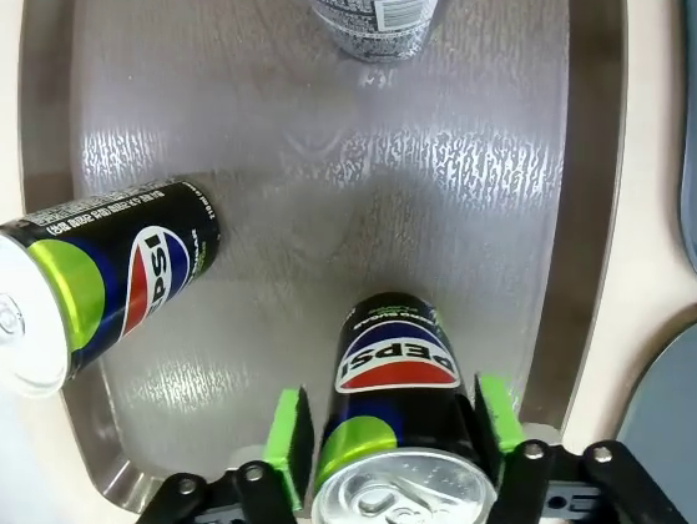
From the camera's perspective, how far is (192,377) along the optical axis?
242 millimetres

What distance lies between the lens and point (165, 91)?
0.19 m

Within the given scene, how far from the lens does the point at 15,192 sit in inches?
8.59

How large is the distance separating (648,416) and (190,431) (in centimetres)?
29.1

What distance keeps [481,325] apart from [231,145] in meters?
0.15

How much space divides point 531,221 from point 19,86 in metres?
0.26

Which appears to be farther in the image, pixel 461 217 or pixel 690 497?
pixel 690 497

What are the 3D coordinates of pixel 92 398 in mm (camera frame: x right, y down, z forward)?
(-163, 86, 247)

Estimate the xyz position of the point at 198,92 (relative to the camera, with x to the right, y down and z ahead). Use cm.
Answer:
(-7.0, -7.9, 19.3)

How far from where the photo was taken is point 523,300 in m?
0.21

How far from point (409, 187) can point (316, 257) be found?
55 mm

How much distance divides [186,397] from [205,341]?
4.4 centimetres

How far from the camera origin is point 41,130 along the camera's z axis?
0.19 meters

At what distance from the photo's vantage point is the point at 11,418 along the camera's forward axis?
0.28 metres

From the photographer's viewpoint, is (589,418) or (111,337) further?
(589,418)

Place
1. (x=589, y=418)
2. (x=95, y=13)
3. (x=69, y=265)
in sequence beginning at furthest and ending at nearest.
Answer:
(x=589, y=418) → (x=95, y=13) → (x=69, y=265)

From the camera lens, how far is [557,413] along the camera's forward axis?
0.21 meters

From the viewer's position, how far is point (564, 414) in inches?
8.08

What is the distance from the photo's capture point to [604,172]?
175mm

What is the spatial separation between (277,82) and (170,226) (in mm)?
80

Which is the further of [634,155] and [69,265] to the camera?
[634,155]

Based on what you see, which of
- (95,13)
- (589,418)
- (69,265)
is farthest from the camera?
(589,418)

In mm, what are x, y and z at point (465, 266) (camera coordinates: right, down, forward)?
(55, 2, 209)
